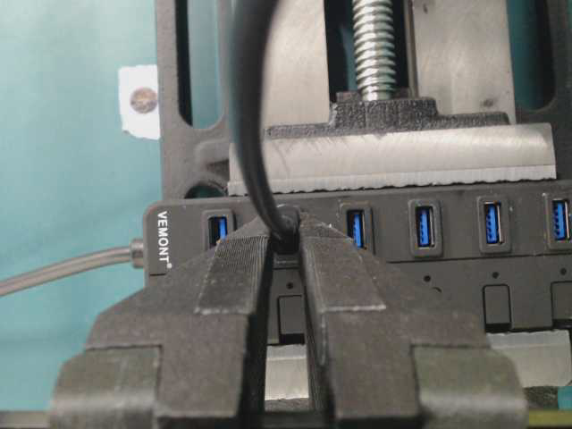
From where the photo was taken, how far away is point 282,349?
0.578ft

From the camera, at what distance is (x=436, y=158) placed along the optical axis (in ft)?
0.586

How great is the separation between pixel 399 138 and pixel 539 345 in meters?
0.076

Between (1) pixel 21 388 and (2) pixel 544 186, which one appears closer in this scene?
(2) pixel 544 186

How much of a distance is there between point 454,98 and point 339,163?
0.057 m

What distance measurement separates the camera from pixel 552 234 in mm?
175

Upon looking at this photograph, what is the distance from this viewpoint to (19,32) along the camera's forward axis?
23.9 centimetres

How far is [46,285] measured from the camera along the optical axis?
0.770 ft

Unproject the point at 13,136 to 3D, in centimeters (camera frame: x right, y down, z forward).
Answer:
(-11.0, -3.5, 23.7)

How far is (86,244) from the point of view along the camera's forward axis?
9.25 inches

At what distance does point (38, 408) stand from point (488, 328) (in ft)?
0.576

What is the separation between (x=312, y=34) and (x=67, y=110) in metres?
0.106

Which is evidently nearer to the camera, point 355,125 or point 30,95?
point 355,125

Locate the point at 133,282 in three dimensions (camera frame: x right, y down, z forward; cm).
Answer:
(-6.0, 2.5, 23.4)

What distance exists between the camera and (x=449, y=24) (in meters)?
0.206

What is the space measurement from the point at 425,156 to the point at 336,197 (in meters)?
0.030

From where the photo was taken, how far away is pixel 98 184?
23.6 cm

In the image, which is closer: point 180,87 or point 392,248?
point 392,248

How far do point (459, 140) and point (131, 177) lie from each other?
0.424 feet

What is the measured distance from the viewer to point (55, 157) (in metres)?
0.237

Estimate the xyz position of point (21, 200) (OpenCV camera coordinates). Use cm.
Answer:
(-10.6, -0.9, 23.6)
